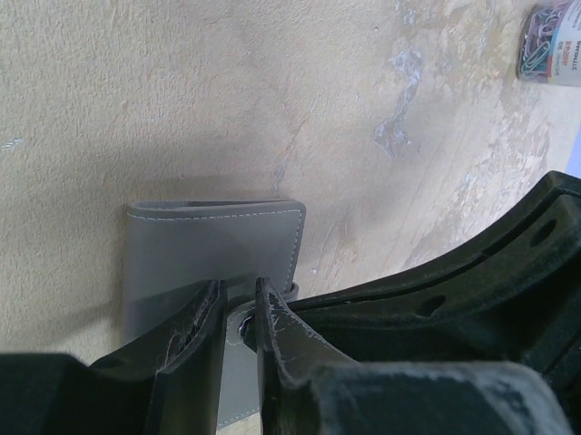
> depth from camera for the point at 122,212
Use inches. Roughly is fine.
5
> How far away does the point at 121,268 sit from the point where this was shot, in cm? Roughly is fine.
14
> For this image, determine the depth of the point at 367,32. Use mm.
184
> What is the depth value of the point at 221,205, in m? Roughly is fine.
0.15
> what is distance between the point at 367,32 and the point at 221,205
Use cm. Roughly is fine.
11
